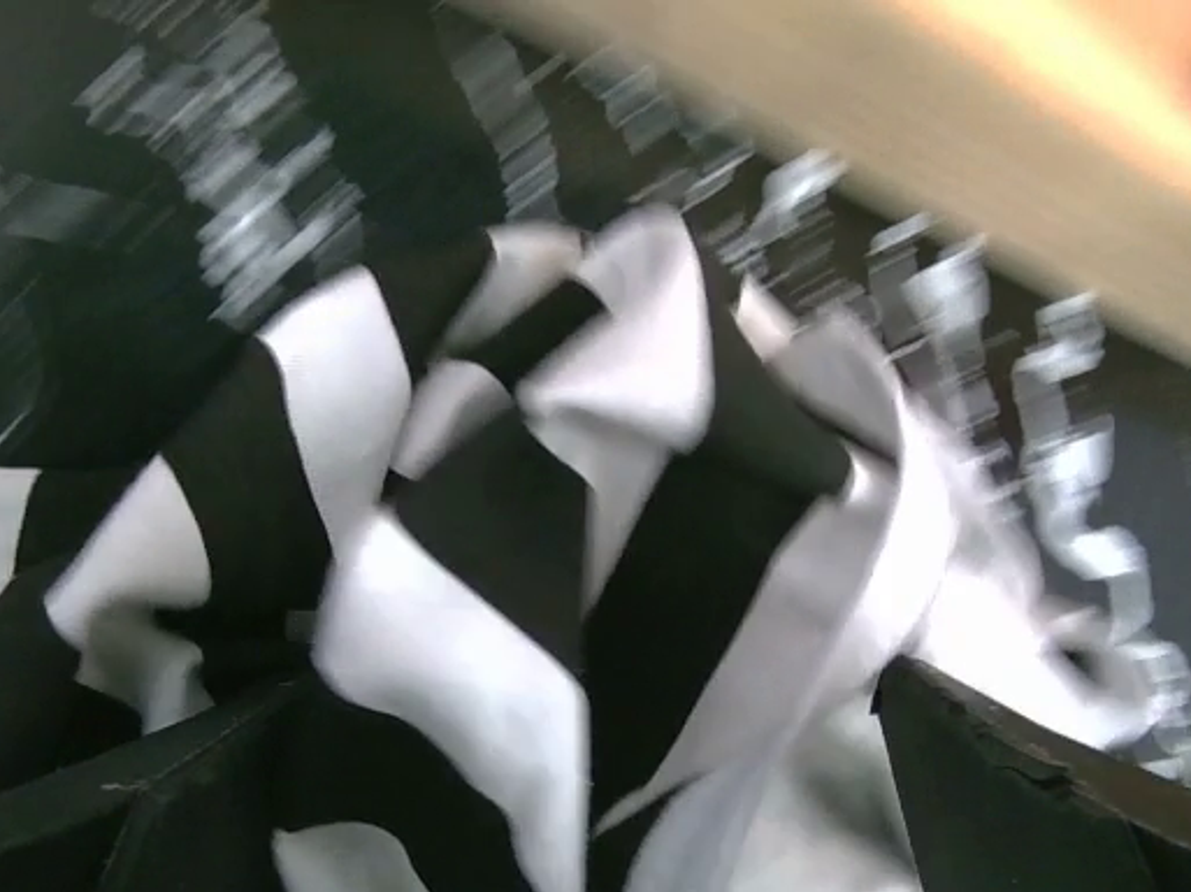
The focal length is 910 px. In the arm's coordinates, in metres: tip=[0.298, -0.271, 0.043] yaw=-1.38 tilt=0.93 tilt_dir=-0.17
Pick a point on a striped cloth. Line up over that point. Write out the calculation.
Striped cloth: pixel (484, 605)
Spot straight below the gripper: (623, 683)
Offset right in the image ≈ -0.033 m
Offset up in the image ≈ 0.015 m
Image right, in the arm's axes = (cos(yaw), sin(yaw)) = (cos(-1.38), sin(-1.38)) = (0.190, -0.982)
Image up, in the arm's axes = (-sin(yaw), cos(yaw)) = (0.982, 0.190)
Move = offset right × image right + offset up × image up = -0.033 × (0.190, -0.982) + 0.015 × (0.982, 0.190) = (0.008, 0.035) m
New position = tip + move = (0.298, -0.271) + (0.008, 0.035) = (0.306, -0.236) m
Distance to move = √(0.008² + 0.035²) = 0.036 m
Lined up already (within 0.02 m)? 0.036 ≥ 0.02, so no
